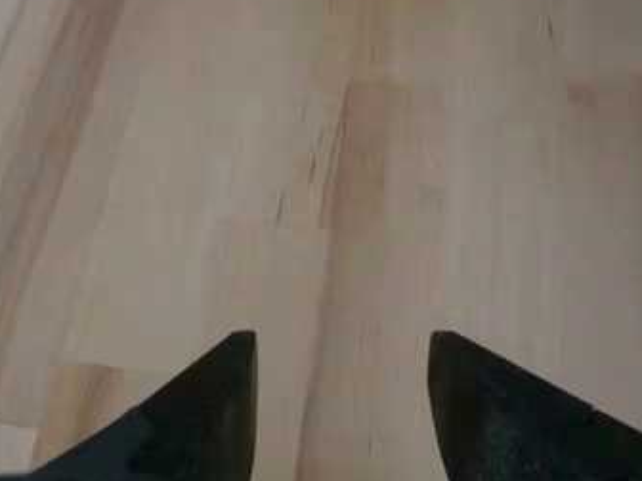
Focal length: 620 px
Prompt: Is it the case that the surface at 505,376 is closer to the camera than the surface at 417,159? Reply YES or NO.
Response: YES.

Prompt: How far does the surface at 625,35 sit from the surface at 417,159? No need to be exact. Tell me briefly.
Response: approx 12 cm

Prompt: Tell me the distance from the camera to the surface at 12,350. No need to be exact. Tell me briefly.
Response: I'd estimate 23 cm.

